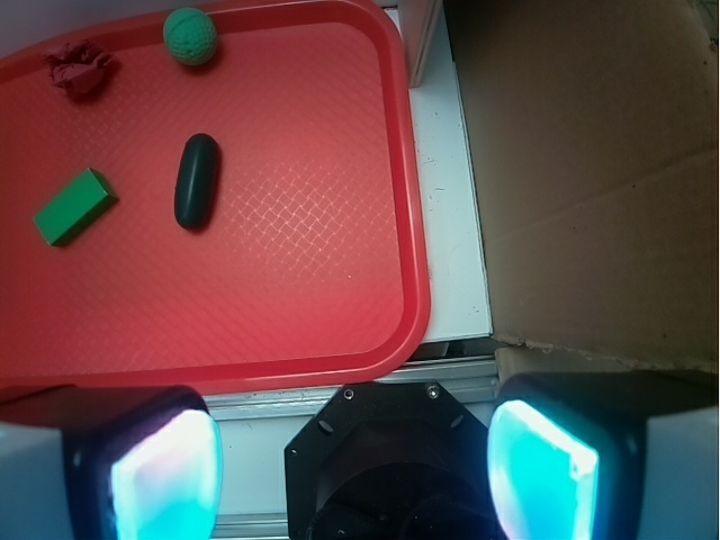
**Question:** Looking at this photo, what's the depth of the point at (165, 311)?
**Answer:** 0.294 metres.

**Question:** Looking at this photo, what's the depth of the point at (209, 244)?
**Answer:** 0.295 metres.

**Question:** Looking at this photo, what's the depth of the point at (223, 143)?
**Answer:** 0.298 metres.

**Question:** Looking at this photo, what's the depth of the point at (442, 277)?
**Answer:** 0.298 metres.

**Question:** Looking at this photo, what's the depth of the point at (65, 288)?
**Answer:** 0.297 metres.

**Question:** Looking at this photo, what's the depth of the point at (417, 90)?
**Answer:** 0.303 metres.

